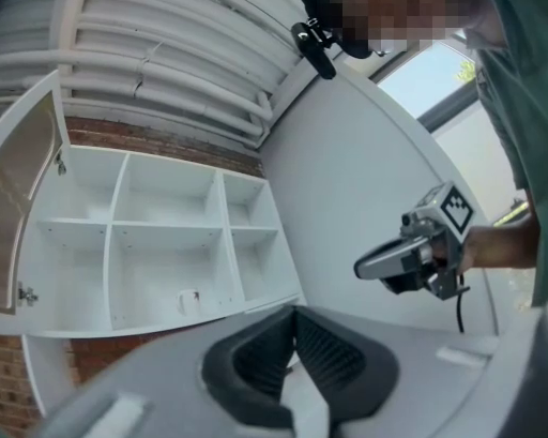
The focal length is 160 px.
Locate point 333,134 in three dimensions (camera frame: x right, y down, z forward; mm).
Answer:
(380, -562, 959)

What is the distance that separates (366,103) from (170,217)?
4.150 feet

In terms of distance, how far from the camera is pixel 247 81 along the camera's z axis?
120.3 cm

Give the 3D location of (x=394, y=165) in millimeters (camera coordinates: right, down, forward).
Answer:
(590, -275, 664)

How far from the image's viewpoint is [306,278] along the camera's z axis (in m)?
1.037

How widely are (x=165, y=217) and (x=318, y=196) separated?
880 millimetres

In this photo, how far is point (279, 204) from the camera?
51.65 inches

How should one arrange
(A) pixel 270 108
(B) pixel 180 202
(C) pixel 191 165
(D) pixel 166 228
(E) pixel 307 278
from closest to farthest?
(D) pixel 166 228, (C) pixel 191 165, (B) pixel 180 202, (E) pixel 307 278, (A) pixel 270 108

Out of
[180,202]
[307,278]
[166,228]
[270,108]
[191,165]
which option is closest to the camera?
[166,228]

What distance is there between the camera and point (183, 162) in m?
0.647

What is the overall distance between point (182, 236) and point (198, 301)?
25.1cm

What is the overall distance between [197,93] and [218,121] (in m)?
0.397

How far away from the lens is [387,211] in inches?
26.87

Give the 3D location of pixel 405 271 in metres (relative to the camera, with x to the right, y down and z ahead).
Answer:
(0.151, 0.060, 0.147)

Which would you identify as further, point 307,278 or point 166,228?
point 307,278

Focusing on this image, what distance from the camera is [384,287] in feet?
2.142

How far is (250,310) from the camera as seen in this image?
50.8 cm

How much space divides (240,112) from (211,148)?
515 mm

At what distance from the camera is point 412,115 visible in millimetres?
801

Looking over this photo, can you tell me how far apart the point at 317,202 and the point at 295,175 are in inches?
12.09

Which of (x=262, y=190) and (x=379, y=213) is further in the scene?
(x=262, y=190)

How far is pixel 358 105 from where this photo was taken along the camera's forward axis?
0.822 meters

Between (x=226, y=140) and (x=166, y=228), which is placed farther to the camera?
(x=226, y=140)
